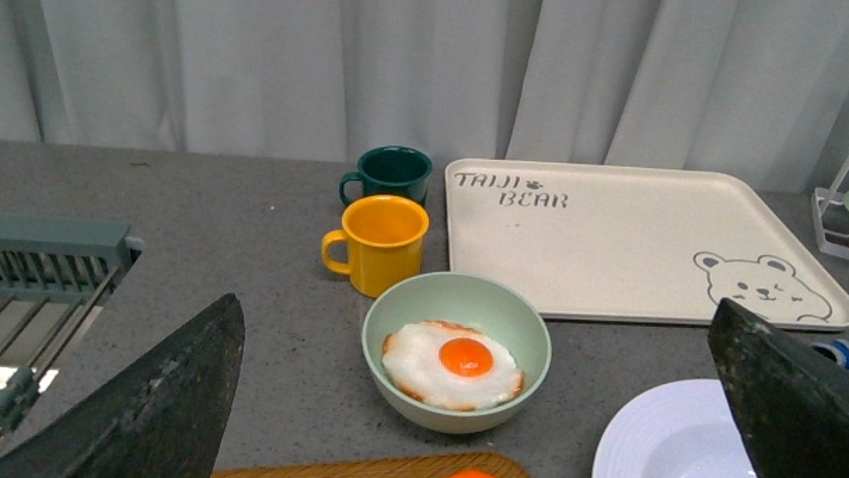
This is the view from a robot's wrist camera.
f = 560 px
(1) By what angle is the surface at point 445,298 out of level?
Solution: 65 deg.
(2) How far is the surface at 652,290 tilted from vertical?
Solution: 89 deg.
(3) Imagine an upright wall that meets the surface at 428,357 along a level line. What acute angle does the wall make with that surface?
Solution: 85 deg.
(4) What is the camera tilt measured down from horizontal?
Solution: 36 deg.
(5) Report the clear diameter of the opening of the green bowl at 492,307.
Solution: 12.9 centimetres.
